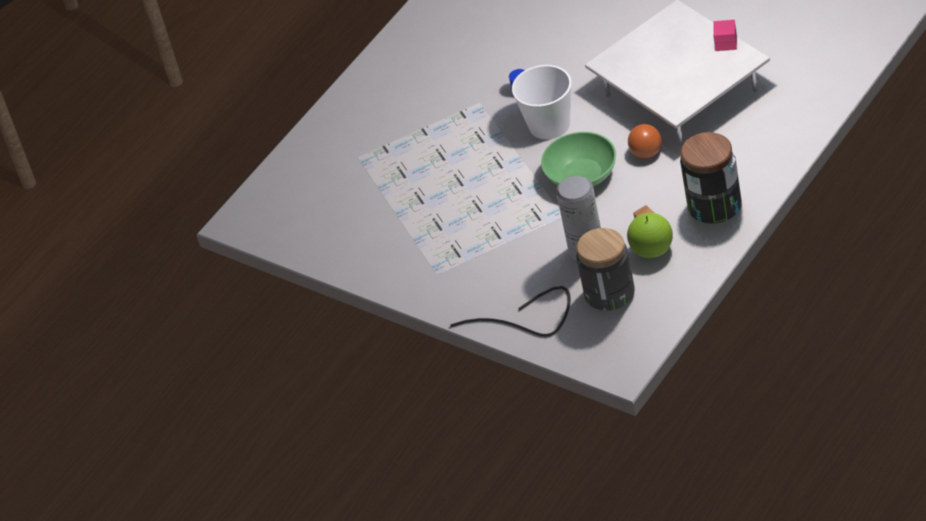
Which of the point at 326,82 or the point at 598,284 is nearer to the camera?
the point at 598,284

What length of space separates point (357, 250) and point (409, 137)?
0.791 feet

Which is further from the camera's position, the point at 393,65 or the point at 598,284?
the point at 393,65

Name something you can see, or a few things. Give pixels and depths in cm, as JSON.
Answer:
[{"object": "jar", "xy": [605, 269], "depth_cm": 404.2}]

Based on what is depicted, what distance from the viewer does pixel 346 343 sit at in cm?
535.3

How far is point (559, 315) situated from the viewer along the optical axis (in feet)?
13.503

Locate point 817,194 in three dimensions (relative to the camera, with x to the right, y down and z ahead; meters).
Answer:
(0.665, -0.124, 5.412)

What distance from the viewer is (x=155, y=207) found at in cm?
569.5

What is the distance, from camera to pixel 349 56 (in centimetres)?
590.9

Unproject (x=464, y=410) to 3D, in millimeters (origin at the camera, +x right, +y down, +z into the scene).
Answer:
(3, 270, 5189)

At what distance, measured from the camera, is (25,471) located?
5267 mm

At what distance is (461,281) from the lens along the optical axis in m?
4.195

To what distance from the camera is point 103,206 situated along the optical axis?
5.721 meters

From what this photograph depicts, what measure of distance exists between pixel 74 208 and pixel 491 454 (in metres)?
1.127

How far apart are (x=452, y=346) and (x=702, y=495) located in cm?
60.3

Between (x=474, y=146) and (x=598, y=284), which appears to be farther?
(x=474, y=146)

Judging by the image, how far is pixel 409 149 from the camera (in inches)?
173.51

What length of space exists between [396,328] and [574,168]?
1.118m
